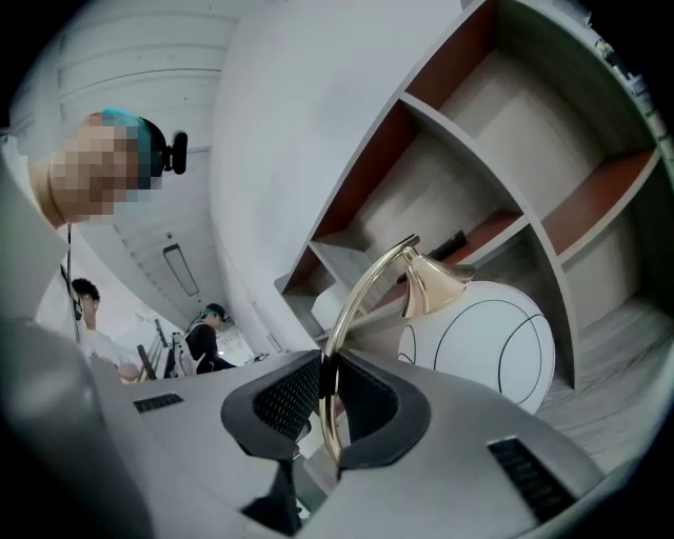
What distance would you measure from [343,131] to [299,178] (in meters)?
0.21

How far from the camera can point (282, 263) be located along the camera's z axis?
76.4cm

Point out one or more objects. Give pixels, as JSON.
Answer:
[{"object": "curved brass stem", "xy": [362, 279]}]

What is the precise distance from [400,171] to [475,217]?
0.18 m

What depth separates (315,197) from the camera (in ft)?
1.53

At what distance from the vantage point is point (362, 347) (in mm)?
597

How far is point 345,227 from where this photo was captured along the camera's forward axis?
43.2 cm

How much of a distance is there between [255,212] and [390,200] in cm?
71.8

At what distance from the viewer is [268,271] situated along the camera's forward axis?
92.4cm

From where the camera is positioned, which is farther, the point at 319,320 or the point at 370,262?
the point at 319,320

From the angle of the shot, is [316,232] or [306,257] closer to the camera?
[316,232]

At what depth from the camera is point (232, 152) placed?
0.74 metres

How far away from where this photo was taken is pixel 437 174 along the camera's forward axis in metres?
0.25

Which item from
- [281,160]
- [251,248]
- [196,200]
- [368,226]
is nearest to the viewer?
[368,226]

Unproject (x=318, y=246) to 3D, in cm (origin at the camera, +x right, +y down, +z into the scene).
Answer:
(-4.0, -5.1, 35.8)

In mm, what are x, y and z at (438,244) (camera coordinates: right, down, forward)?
(215, -52, 300)

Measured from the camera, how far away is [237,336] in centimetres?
356.7

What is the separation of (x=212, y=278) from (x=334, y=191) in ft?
11.08
